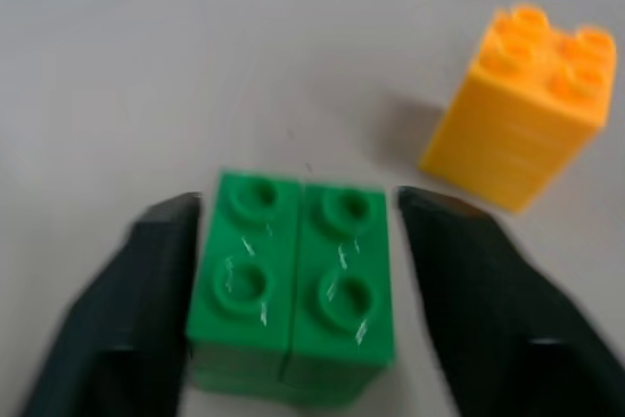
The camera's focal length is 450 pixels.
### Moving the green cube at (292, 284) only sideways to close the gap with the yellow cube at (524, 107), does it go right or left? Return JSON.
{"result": "right"}

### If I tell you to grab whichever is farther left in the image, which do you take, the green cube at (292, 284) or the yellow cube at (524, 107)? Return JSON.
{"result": "the green cube"}

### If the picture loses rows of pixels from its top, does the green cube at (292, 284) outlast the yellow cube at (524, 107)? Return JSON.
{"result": "yes"}

